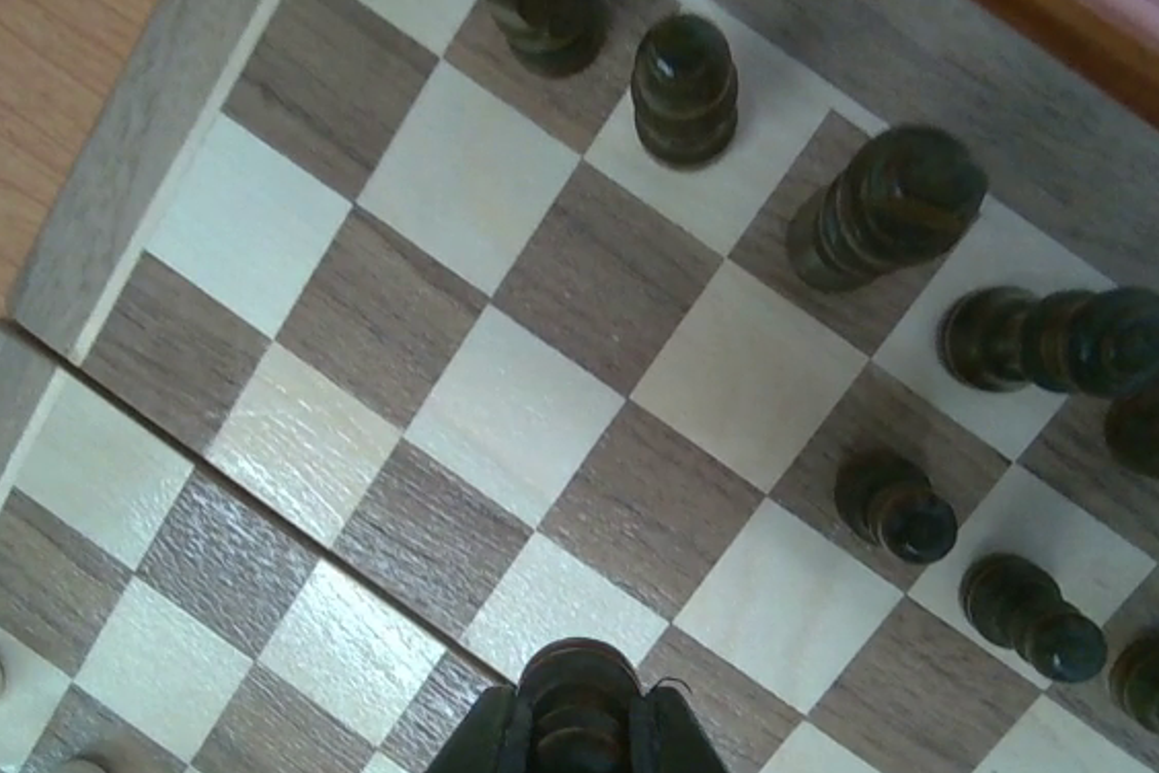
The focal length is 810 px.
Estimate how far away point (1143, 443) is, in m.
0.13
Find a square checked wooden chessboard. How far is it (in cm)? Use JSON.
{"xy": [490, 383], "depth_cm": 14.8}
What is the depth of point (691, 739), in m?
0.08
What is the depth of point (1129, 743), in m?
0.14
